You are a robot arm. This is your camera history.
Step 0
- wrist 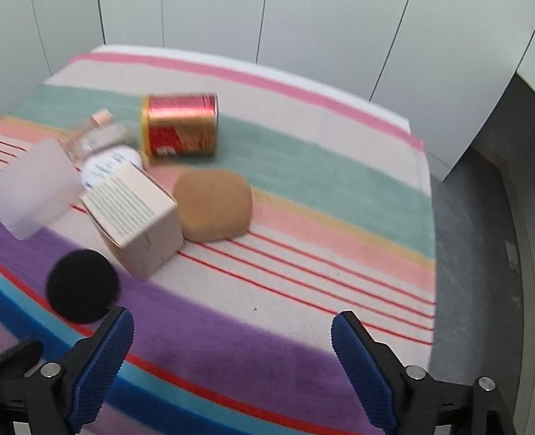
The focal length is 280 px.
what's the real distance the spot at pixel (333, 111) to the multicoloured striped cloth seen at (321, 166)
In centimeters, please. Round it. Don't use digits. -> Eleven centimetres.
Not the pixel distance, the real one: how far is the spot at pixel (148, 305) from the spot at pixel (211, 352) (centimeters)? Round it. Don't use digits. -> Five centimetres.
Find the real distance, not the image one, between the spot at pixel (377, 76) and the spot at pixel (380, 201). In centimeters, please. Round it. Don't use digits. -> Eighty-five centimetres.
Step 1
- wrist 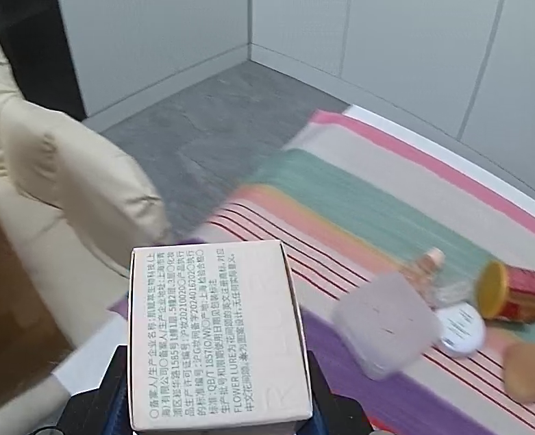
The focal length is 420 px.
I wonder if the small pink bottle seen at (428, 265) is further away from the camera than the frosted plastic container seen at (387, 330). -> Yes.
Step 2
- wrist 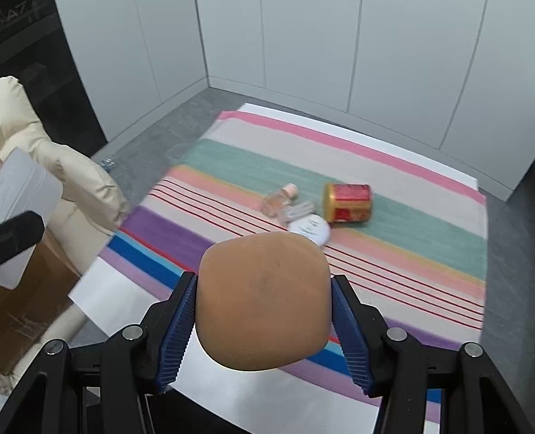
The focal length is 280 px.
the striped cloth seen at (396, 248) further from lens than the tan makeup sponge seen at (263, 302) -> Yes.
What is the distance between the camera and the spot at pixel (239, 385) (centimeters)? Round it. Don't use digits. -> Twenty-eight centimetres.
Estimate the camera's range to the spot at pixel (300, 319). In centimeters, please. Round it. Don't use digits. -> Eleven centimetres.
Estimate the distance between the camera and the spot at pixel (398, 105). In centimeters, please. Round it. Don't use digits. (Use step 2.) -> One hundred four centimetres.
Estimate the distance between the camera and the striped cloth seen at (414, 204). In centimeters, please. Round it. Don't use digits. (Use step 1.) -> Forty-eight centimetres.
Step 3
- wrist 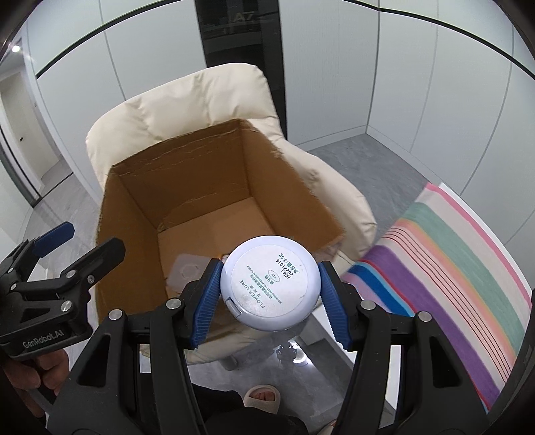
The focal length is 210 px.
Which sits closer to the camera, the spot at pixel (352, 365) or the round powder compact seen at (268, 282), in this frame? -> The round powder compact seen at (268, 282).
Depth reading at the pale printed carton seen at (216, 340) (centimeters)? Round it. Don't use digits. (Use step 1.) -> Ten centimetres.
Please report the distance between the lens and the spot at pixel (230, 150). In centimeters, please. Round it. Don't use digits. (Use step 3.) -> Forty centimetres.
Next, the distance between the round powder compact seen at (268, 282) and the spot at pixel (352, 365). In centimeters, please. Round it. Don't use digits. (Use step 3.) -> Twenty-nine centimetres.
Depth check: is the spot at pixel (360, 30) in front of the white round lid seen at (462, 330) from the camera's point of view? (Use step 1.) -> No.
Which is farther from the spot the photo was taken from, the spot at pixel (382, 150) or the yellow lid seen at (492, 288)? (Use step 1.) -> The spot at pixel (382, 150).
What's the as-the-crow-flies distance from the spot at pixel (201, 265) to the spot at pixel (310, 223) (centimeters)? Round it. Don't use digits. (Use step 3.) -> Twenty-three centimetres.
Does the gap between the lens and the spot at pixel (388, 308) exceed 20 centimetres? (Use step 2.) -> Yes.
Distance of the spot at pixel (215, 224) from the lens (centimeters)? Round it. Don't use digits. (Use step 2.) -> Forty-one centimetres.
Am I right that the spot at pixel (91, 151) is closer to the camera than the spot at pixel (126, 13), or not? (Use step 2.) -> No.
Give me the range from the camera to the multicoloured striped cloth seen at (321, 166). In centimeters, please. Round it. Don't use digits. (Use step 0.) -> Twenty-seven centimetres.
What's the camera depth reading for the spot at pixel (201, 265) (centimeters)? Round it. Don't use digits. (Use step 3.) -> Thirty-seven centimetres.
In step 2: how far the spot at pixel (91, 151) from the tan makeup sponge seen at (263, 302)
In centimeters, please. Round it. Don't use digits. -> One hundred thirty-six centimetres.
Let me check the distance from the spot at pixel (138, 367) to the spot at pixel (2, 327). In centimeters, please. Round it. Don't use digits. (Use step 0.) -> Twelve centimetres.
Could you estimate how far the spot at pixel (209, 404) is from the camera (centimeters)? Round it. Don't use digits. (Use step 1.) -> Nine centimetres.
